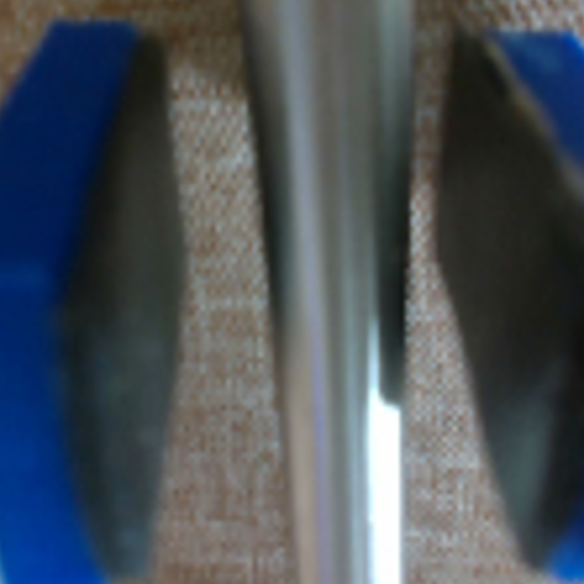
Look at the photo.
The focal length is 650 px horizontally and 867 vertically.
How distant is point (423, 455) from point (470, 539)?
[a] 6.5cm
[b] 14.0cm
a
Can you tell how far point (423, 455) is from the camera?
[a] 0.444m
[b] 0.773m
a
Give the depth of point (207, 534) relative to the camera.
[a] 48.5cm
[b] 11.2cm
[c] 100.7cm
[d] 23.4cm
a
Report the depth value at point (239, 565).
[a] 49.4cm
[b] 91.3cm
a
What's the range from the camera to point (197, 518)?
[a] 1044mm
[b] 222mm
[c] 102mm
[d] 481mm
d
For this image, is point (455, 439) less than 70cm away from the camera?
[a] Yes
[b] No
a
